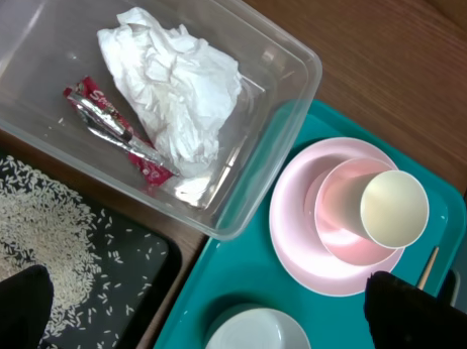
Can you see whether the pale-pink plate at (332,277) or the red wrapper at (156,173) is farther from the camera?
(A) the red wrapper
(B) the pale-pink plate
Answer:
(B)
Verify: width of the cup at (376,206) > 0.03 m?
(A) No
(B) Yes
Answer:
(B)
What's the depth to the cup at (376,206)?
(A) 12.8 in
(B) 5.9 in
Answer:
(A)
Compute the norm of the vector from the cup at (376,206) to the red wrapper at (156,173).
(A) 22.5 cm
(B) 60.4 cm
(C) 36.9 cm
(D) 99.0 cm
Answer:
(A)
